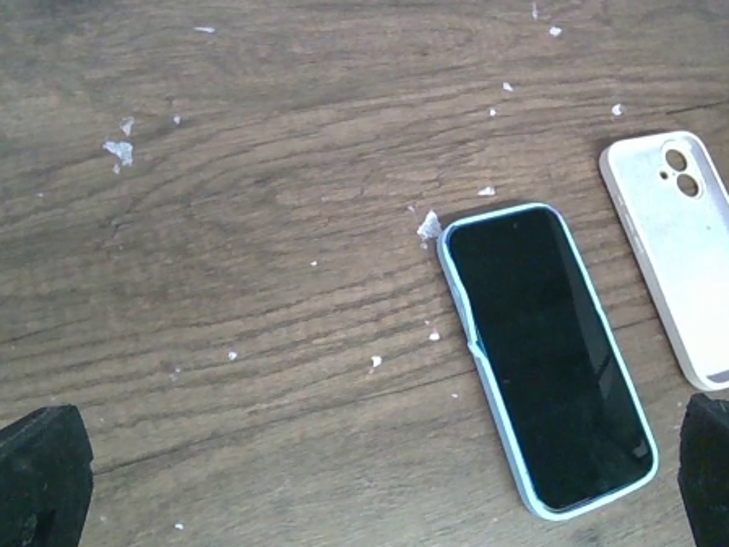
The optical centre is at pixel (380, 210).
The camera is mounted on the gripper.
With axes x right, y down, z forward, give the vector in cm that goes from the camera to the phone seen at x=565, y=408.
[9.2, 9.8, 31.5]

